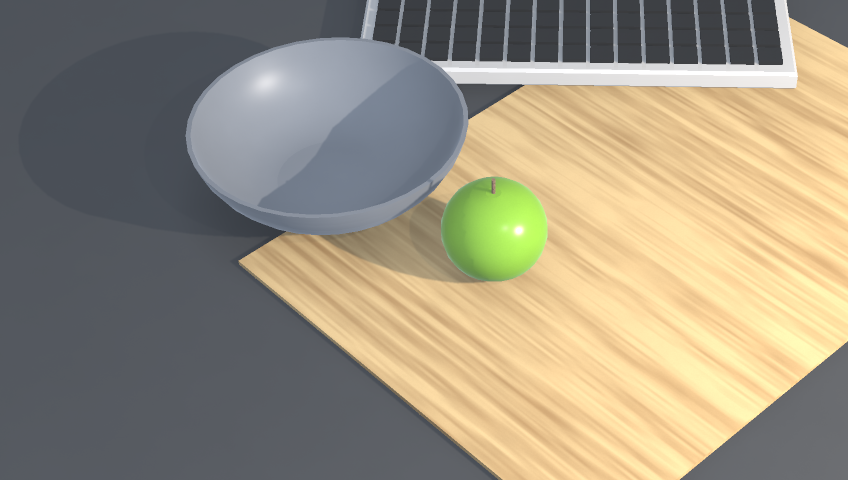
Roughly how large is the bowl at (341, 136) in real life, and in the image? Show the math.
True size ~ 17.5 cm
Edge pixels: (186, 136), (465, 136)
Apparent size = 465 - 186 = 279 px
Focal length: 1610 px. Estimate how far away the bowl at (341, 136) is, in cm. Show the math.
Distance from the camera = focal length * true size / apparent size = 1610 * 17.5 / 279 = 101.0 cm
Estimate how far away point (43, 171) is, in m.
1.073
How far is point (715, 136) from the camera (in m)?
1.067
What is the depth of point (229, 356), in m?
0.945
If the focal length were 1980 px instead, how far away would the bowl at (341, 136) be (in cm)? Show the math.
Distance from the camera = focal length * true size / apparent size = 1980 * 17.5 / 279 = 124.2 cm
